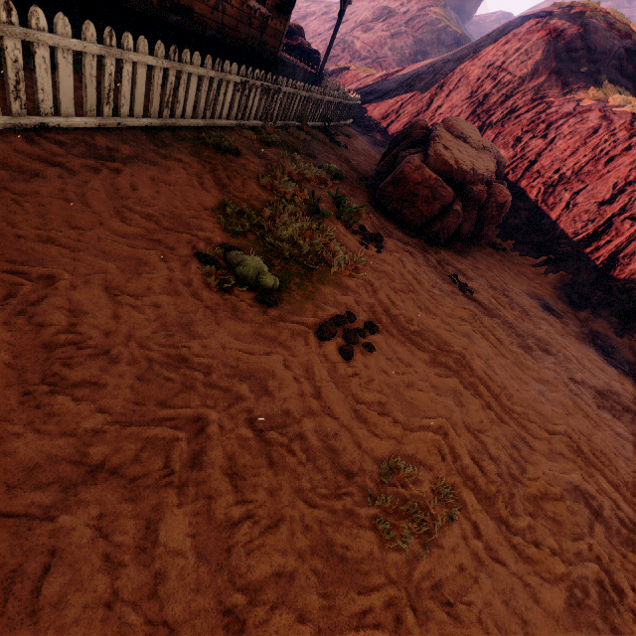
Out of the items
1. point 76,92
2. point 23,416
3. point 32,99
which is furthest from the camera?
point 76,92

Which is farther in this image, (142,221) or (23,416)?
(142,221)

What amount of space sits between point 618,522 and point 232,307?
12.8 feet

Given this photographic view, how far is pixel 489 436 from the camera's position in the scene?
2.89 metres

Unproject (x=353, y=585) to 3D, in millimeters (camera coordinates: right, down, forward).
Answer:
(180, 1368, 1624)

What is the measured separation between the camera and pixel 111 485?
58.7 inches

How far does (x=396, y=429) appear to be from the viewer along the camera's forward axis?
244 cm

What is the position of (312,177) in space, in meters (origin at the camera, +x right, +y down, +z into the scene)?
(-0.10, -2.59, 5.86)

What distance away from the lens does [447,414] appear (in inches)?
113

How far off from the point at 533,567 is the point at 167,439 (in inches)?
99.6

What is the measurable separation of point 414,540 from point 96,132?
5115 mm

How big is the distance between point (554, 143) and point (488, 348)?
400 inches

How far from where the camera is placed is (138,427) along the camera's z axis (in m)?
1.68

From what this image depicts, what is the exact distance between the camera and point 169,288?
2.51 metres

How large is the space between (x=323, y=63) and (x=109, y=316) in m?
15.6

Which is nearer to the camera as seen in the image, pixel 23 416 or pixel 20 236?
pixel 23 416

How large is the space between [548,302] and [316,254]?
607 cm

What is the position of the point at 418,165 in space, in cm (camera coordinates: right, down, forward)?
(185, -281, 585)

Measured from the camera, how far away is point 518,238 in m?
9.10

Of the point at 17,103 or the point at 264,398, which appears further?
the point at 17,103

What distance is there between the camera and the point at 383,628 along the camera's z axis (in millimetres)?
1542

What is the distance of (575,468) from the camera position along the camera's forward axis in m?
3.14

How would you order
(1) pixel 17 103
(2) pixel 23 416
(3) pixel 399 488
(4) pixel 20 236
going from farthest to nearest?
1. (1) pixel 17 103
2. (4) pixel 20 236
3. (3) pixel 399 488
4. (2) pixel 23 416
